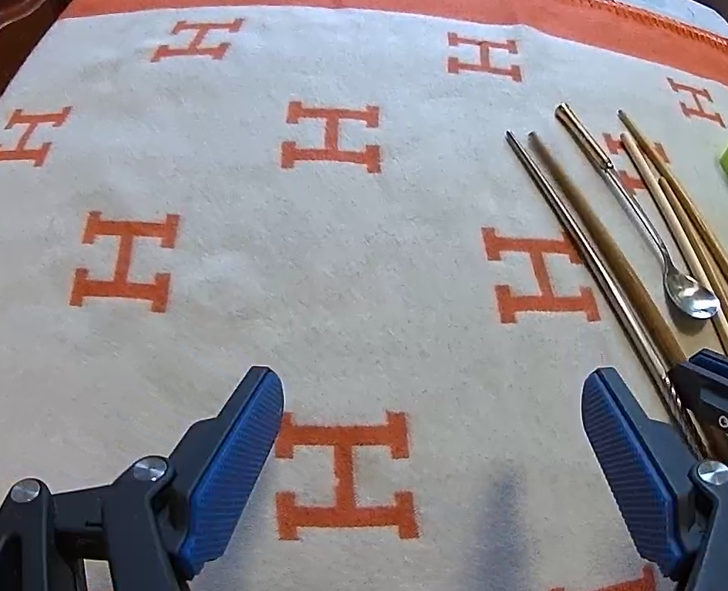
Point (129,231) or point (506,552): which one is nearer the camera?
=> point (506,552)
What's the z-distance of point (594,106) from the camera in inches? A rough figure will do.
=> 10
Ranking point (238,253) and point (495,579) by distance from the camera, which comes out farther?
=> point (238,253)
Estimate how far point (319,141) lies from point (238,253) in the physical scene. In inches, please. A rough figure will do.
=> 3
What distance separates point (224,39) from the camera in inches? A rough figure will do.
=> 9
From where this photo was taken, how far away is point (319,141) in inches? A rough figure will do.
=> 8
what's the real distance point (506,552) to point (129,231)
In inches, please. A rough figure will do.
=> 7
